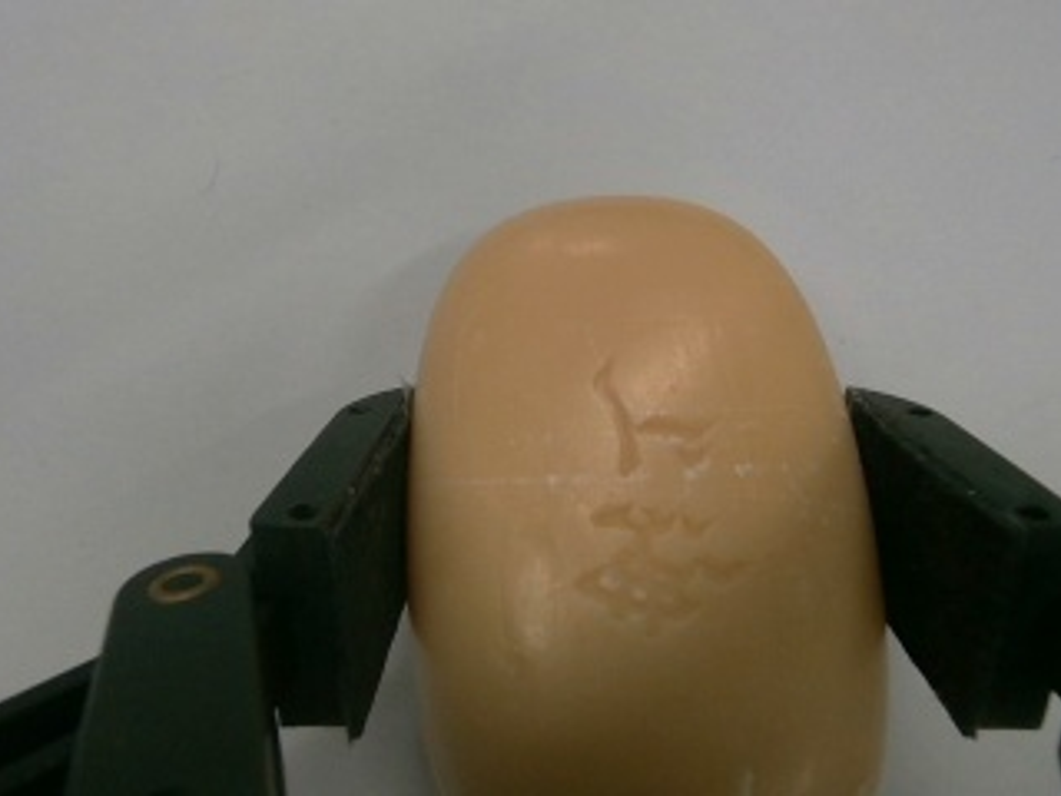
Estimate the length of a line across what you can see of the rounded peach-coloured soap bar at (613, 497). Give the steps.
Actual span ≈ 5.2 cm
Edge pixels: (412, 497), (863, 497)
Span in pixels = 863 - 412 = 451 px
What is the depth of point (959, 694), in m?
0.073
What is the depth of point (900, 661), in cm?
9.4
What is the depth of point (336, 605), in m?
0.067
